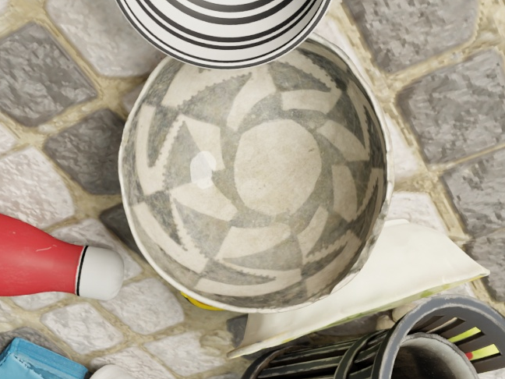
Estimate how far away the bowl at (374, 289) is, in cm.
54.3
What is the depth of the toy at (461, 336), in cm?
65.0
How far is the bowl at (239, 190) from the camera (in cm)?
47.1
